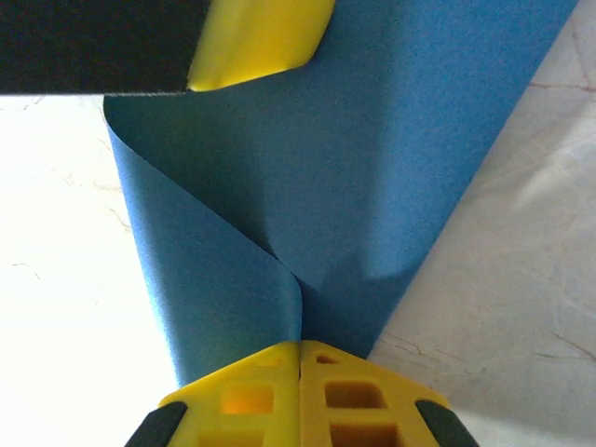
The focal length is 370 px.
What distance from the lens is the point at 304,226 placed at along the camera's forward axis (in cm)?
8.7

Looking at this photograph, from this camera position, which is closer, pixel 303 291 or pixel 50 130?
pixel 303 291

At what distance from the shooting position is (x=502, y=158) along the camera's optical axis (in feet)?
0.234

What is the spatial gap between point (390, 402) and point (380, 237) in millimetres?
33

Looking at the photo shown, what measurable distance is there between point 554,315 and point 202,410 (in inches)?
2.69

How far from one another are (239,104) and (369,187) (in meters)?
0.040

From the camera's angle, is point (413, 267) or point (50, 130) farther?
point (50, 130)

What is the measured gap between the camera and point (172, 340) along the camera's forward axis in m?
0.111

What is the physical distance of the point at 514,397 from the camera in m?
0.076

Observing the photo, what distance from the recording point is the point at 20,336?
165 millimetres

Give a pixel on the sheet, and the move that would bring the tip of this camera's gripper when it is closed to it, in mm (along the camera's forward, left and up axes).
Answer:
[270, 278], offset (1, 7, 21)

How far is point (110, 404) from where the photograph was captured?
0.460ft

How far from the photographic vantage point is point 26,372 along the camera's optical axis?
0.166 metres

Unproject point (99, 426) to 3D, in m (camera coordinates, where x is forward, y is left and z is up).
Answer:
(0.145, 0.078, -0.081)

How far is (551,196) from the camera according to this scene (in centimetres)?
6.8

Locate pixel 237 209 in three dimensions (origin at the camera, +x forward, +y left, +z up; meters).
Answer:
(0.096, 0.015, 0.004)
